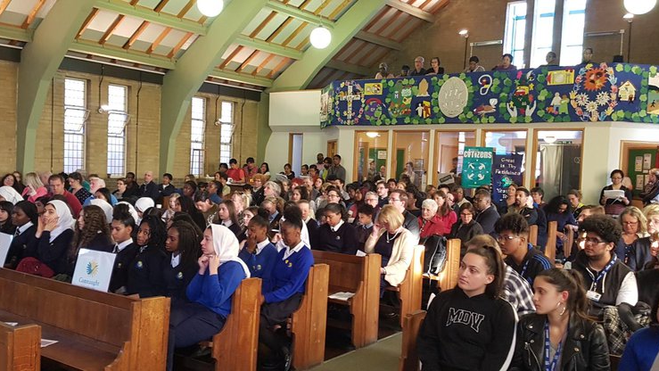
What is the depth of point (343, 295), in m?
5.988
